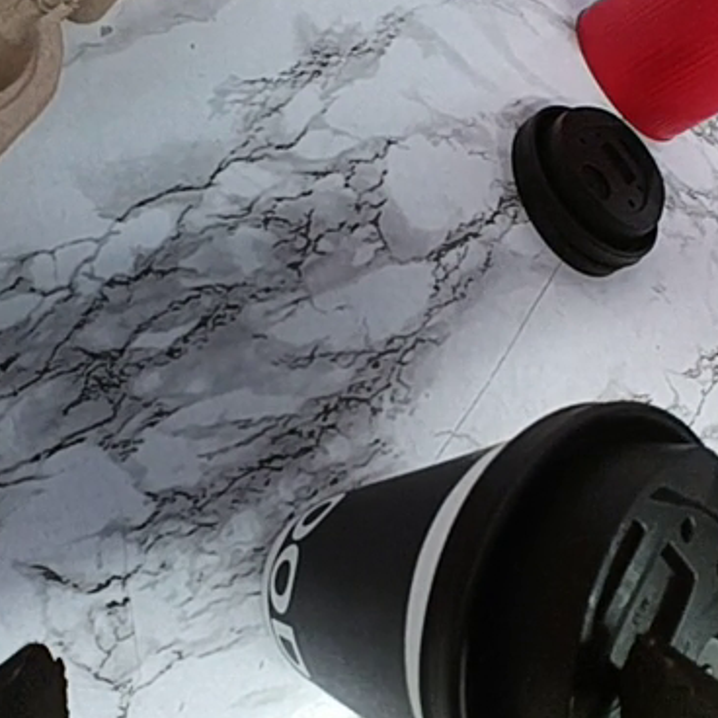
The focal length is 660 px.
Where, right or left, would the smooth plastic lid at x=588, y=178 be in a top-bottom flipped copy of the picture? right
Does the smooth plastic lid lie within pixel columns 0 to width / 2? no
